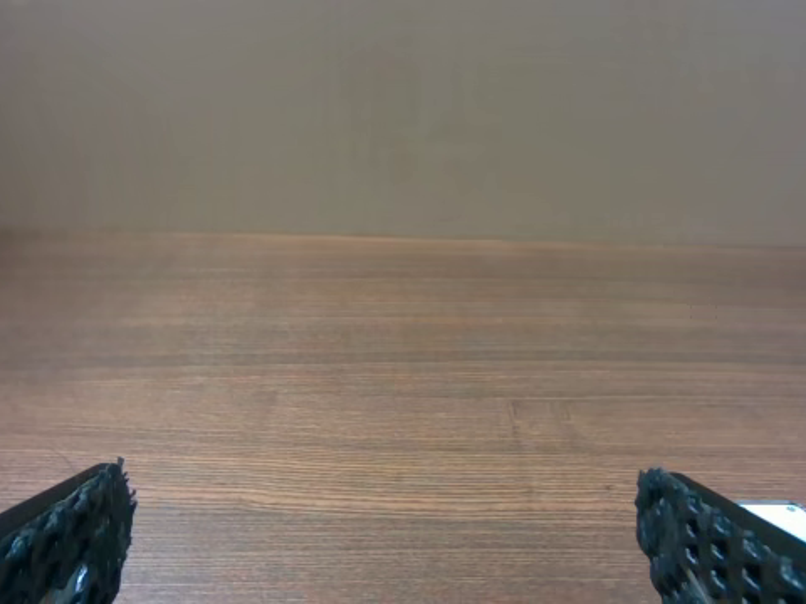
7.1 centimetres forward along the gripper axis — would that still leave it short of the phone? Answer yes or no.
Yes.
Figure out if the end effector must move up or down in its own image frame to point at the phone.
Down.
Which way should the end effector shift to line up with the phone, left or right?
Right.
